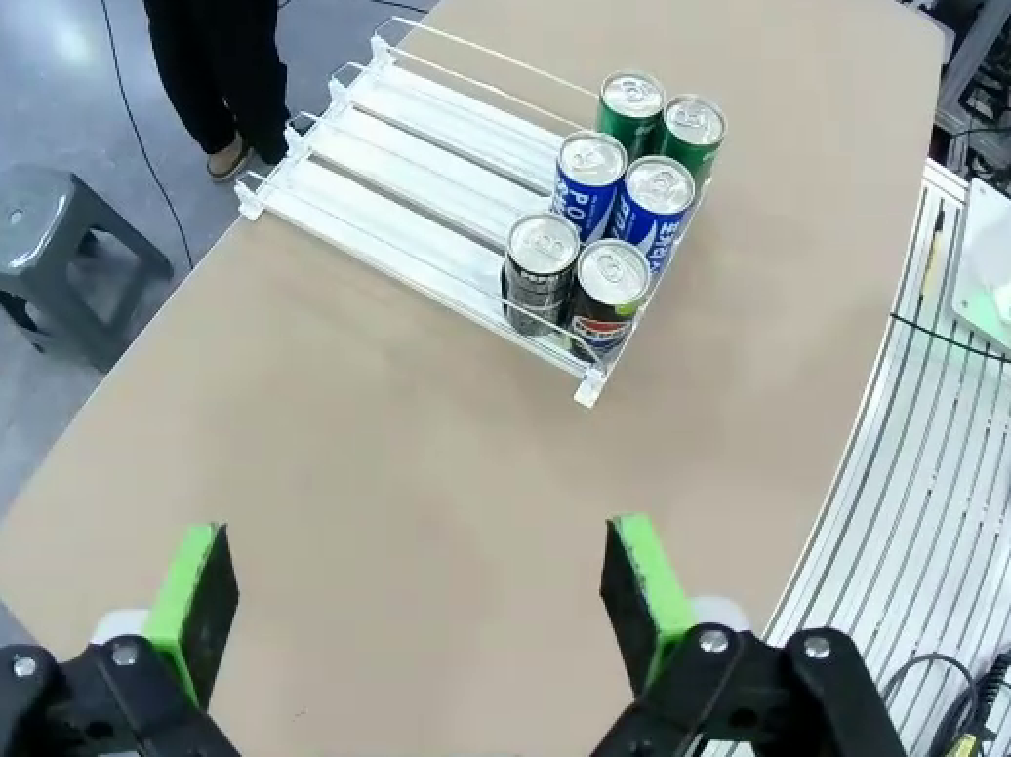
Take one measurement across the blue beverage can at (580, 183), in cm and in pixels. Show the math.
True size ≈ 4.5 cm
Edges: (557, 176), (615, 195)
Size in pixels = √((615 - 557)² + (195 - 176)²) = 61 px
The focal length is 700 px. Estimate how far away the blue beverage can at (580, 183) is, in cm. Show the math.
Depth = focal length × true size / size in pixels = 700 × 4.5 / 61 = 51.6 cm
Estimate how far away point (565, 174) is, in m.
0.49
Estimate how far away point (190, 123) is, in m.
1.61
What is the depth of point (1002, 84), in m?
1.43
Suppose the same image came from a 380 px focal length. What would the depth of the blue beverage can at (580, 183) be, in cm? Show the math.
Depth = focal length × true size / size in pixels = 380 × 4.5 / 61 = 28.0 cm
